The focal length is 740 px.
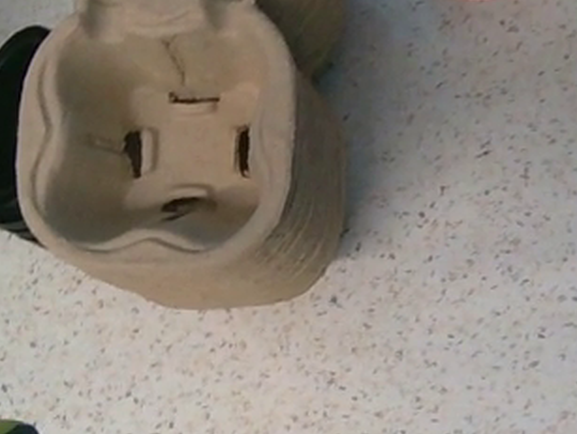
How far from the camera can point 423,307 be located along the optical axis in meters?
0.340

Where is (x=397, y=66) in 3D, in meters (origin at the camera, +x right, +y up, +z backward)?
(0.058, 0.080, -0.383)

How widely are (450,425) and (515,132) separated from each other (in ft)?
0.462

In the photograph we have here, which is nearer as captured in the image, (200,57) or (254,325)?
(200,57)

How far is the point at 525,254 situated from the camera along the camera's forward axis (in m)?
0.328

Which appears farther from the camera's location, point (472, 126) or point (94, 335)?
point (94, 335)

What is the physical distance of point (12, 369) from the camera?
1.382 ft

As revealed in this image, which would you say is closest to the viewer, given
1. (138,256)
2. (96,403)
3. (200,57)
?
(138,256)

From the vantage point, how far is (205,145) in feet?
1.040

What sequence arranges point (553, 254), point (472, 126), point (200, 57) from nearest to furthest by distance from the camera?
point (200, 57)
point (553, 254)
point (472, 126)

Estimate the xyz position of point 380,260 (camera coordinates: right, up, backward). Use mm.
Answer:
(45, -21, -355)

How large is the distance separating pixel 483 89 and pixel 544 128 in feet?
0.124

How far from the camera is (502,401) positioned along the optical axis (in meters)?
0.314

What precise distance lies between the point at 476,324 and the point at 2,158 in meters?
0.255

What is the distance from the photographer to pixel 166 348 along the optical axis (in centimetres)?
38.7

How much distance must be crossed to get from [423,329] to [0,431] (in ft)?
0.868

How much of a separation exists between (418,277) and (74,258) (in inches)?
6.04

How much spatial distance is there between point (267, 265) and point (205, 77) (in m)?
0.085

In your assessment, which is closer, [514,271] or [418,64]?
[514,271]

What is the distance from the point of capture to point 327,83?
1.303 feet

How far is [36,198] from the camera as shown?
28.7 centimetres

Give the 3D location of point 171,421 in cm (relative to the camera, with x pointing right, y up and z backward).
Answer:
(-5.5, -10.0, -37.4)

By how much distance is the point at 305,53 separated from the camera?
342 millimetres
